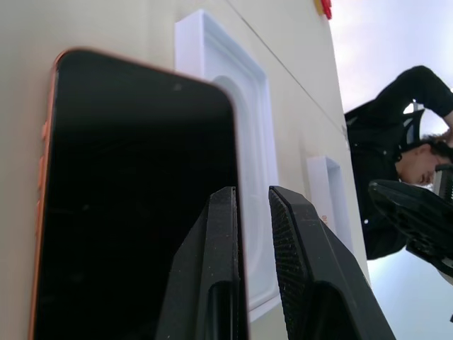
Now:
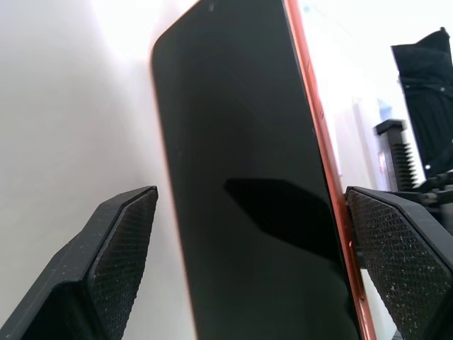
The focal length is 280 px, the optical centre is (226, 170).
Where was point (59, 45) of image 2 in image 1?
out of view
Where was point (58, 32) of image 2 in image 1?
out of view
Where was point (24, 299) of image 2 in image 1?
on the gripper
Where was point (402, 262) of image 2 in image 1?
on the gripper
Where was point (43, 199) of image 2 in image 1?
out of view
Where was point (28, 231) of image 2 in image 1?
out of view
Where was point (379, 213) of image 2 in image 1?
on the gripper
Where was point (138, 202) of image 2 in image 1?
on the gripper
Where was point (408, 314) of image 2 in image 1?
on the gripper
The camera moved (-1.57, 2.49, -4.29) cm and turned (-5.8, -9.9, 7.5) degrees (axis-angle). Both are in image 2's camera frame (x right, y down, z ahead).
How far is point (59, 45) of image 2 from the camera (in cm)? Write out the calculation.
Match in image 1: out of view, so can't triangulate
Depth by eye ≈ 11.1 cm
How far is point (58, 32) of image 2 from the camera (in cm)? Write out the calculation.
Match in image 1: out of view, so can't triangulate
Depth by eye ≈ 11.2 cm
